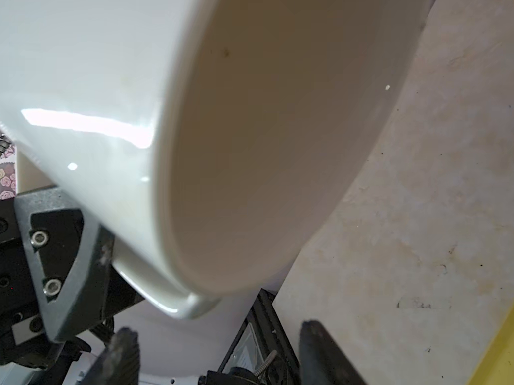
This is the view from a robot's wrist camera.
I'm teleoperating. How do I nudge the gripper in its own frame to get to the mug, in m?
left 0.007 metres; up 0.081 metres; back 0.014 metres
